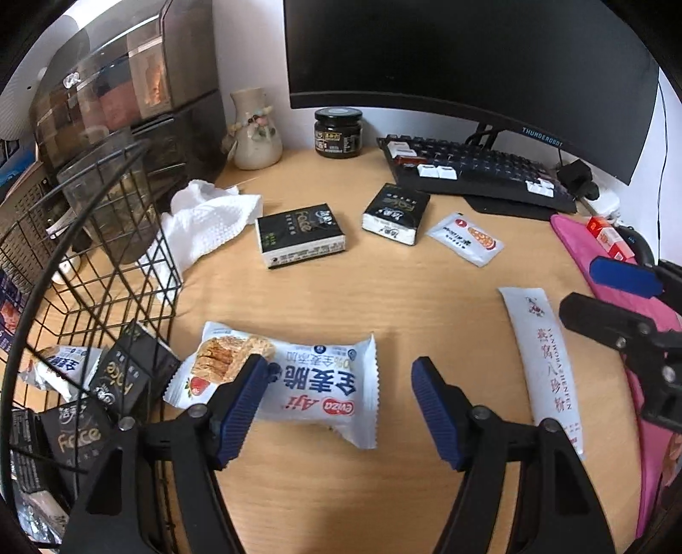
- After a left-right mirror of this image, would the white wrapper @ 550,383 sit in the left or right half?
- Left
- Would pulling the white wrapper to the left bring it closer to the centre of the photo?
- Yes
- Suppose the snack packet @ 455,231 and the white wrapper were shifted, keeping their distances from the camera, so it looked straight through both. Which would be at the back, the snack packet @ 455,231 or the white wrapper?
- The snack packet
